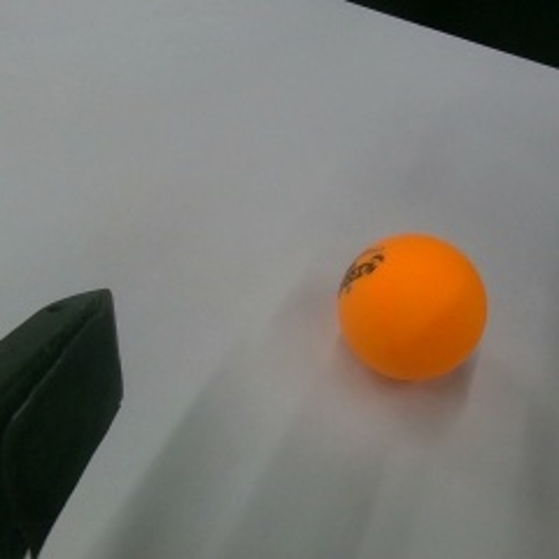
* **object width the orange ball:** 37 mm
